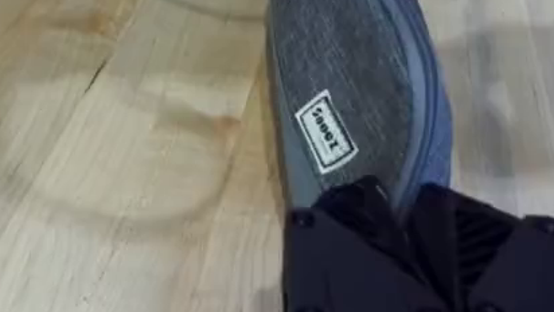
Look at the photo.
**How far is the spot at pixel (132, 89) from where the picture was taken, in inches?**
11.2 in

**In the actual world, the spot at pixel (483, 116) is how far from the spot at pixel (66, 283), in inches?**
9.9 in

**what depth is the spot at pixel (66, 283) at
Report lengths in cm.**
21.3 cm

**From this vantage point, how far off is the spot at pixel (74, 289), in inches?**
8.4 in

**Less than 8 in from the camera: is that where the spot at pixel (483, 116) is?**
no

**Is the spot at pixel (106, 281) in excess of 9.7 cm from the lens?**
yes

